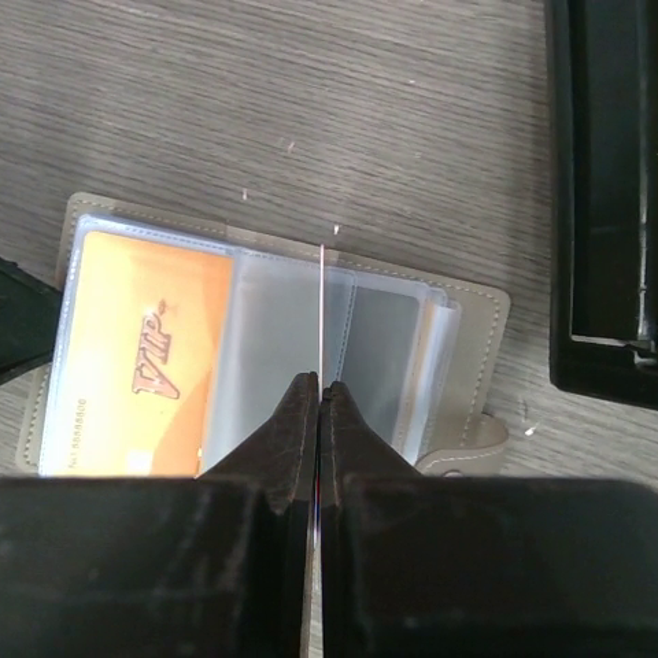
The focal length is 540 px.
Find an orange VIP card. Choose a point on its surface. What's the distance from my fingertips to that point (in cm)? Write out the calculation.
Where the fingertips would meet: at (319, 393), depth ≈ 14.9 cm
Orange VIP card: at (150, 311), depth ≈ 17.9 cm
Ahead = object depth − fingertip depth = 17.9 − 14.9 = 3.0 cm
Right of the fingertips ≈ -5.7 cm
Down from the fingertips ≈ -2.3 cm
Total distance = √(ahead² + right² + down²) = √(3.0² + (-5.7)² + (-2.3)²) = 6.8 cm
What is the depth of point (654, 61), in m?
0.121
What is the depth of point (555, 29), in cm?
13.8
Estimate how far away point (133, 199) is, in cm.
19.4
